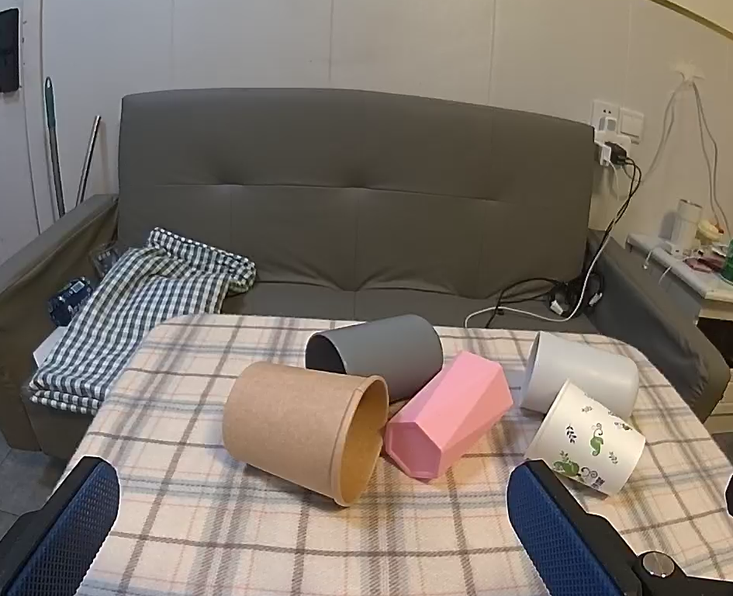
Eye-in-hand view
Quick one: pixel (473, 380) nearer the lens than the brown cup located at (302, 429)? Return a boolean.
false
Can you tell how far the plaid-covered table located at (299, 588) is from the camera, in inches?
roughly 9.3 inches
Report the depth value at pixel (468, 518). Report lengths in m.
roughly 0.299 metres
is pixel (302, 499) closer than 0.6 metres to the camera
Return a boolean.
true
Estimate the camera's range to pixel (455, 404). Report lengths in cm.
roughly 33.0 centimetres
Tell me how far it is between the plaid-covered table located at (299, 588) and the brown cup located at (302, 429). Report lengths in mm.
roughly 96 millimetres
